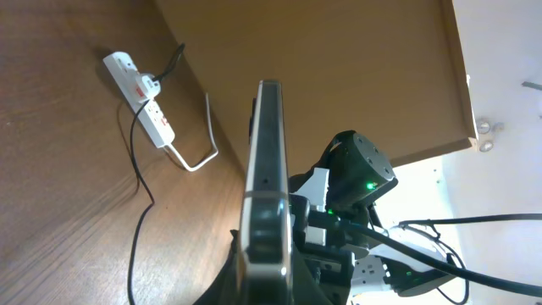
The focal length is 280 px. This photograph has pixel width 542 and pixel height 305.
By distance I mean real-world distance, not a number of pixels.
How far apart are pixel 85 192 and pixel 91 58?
0.880 ft

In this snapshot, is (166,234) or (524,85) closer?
(166,234)

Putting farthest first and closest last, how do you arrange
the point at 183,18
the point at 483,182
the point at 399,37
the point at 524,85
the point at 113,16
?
the point at 483,182, the point at 524,85, the point at 183,18, the point at 399,37, the point at 113,16

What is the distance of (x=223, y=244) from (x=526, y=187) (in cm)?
287.7

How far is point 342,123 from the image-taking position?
933mm

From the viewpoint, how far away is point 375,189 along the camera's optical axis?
0.850 feet

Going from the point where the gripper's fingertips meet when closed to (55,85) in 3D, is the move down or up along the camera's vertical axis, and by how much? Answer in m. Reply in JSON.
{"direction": "up", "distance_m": 0.136}

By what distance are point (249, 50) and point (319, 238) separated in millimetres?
785

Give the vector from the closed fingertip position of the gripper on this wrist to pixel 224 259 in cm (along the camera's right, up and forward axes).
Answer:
(-11.9, -23.9, 60.8)

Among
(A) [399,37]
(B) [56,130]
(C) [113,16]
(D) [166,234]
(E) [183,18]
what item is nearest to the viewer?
(B) [56,130]

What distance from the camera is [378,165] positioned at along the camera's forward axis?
257 mm

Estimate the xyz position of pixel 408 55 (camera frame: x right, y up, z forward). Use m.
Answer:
(0.412, 0.293, 0.821)

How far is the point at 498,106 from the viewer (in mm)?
2247

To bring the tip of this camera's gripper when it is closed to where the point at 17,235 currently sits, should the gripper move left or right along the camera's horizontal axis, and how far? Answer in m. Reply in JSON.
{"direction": "left", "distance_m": 0.280}

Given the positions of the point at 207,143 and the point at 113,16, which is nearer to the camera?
the point at 113,16

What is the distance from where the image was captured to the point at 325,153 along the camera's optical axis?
285 mm

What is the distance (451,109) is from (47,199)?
1.016 m

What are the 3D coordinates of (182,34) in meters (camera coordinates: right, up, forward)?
(-0.292, 0.389, 0.897)

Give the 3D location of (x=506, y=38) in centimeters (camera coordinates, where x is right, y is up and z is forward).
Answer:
(177.5, 86.3, 205.5)

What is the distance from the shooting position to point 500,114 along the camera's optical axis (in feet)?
7.440

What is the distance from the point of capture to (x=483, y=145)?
7.823ft

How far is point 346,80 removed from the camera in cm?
87.8

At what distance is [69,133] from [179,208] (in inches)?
10.26

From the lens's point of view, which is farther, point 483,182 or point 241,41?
point 483,182

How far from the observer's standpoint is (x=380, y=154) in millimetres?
279

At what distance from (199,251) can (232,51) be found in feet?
2.040

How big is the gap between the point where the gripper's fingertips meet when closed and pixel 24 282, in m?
0.347
